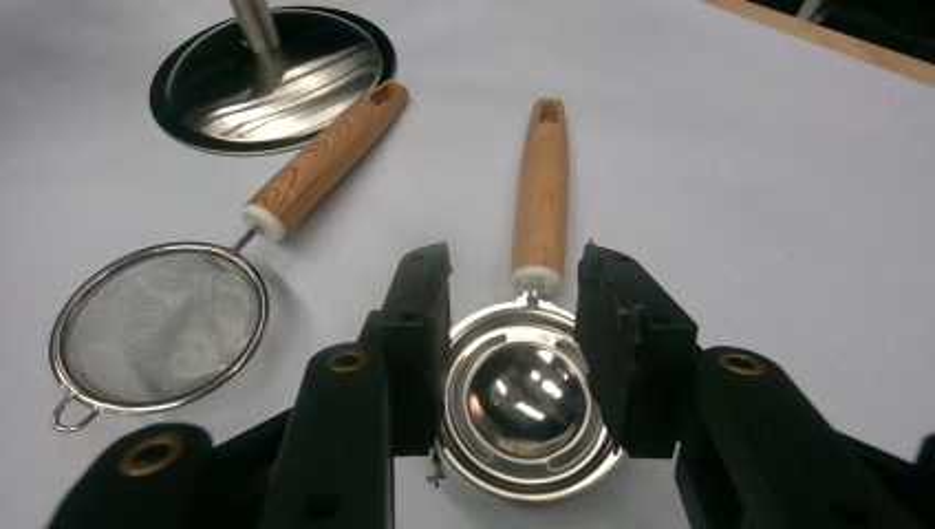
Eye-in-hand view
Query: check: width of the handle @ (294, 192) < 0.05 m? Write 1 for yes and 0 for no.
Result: 1
